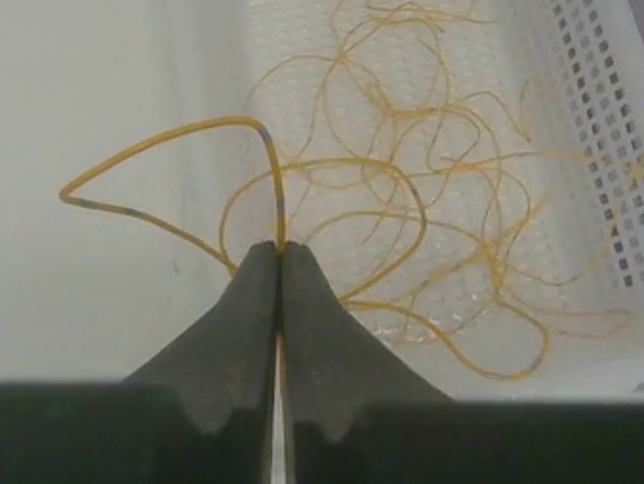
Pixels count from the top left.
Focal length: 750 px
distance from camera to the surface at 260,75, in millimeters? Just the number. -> 524
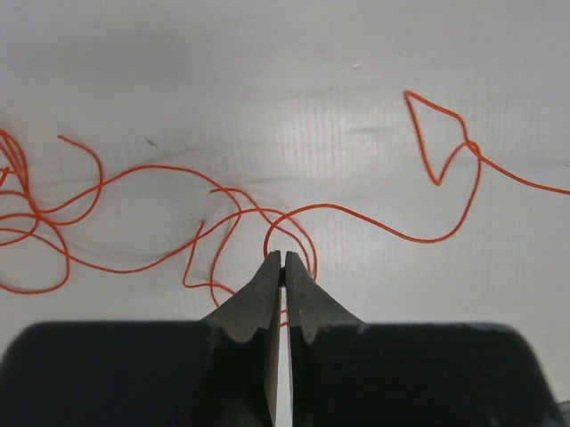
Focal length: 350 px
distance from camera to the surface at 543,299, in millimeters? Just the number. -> 283
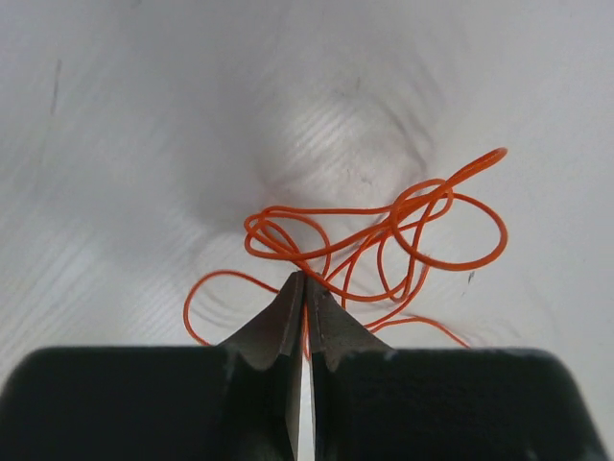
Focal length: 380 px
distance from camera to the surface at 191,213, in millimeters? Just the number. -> 138
